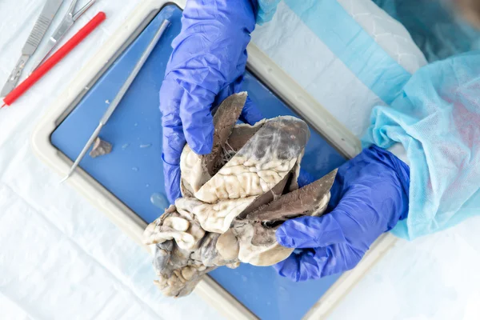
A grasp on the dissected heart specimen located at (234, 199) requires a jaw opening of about 12.0 cm.
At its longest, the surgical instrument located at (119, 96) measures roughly 18.0 cm.
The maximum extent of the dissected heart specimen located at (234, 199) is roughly 18.2 cm.
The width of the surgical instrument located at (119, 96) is 0.5 cm.
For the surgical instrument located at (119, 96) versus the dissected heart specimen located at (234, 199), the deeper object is the surgical instrument.
